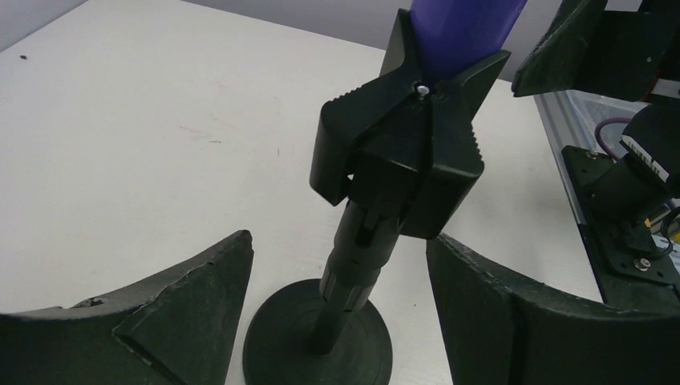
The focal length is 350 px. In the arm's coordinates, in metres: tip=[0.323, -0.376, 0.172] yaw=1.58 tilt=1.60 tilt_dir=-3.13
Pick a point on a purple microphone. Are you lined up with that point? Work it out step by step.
Purple microphone: pixel (461, 27)
Where the gripper would land, going straight down: (341, 238)
Offset right in the image ≈ 0.021 m
Offset up in the image ≈ 0.017 m
Image right, in the arm's axes = (cos(yaw), sin(yaw)) = (cos(1.58), sin(1.58)) = (-0.009, 1.000)
Image up, in the arm's axes = (-sin(yaw), cos(yaw)) = (-1.000, -0.009)
Move = offset right · image right + offset up · image up = 0.021 · (-0.009, 1.000) + 0.017 · (-1.000, -0.009) = (-0.017, 0.021) m
New position = tip + move = (0.323, -0.376) + (-0.017, 0.021) = (0.306, -0.355) m
Distance to move = √((-0.017)² + 0.021²) = 0.027 m
Lined up (within 0.02 m)? 0.027 ≥ 0.02, so no
